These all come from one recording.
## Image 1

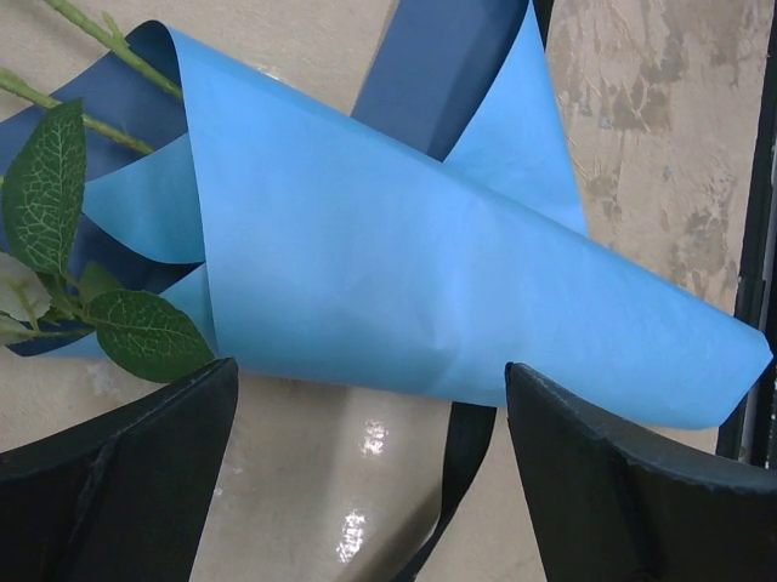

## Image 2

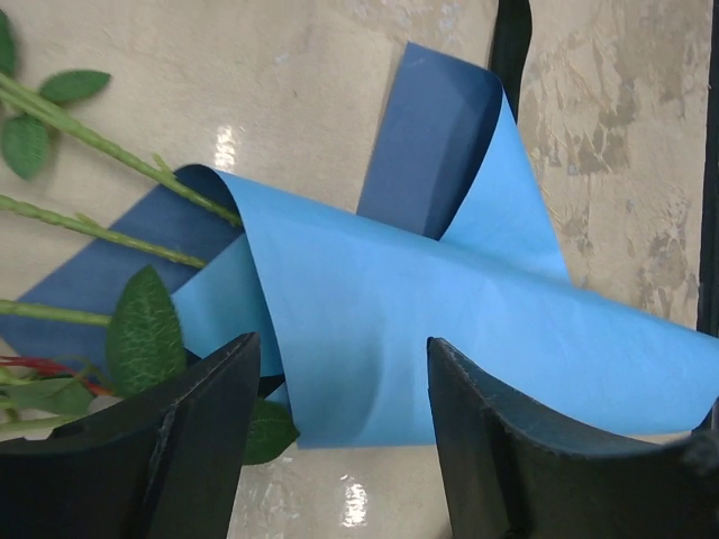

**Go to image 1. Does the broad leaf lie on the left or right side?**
left

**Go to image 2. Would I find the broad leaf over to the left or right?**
left

